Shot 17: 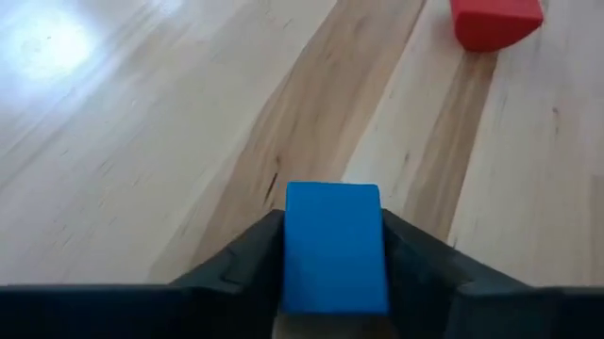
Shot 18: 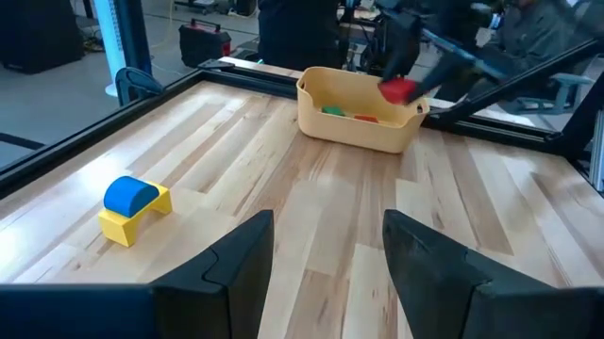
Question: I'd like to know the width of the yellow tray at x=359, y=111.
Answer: 189 millimetres.

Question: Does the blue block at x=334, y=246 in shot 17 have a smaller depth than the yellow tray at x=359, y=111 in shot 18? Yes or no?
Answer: Yes.

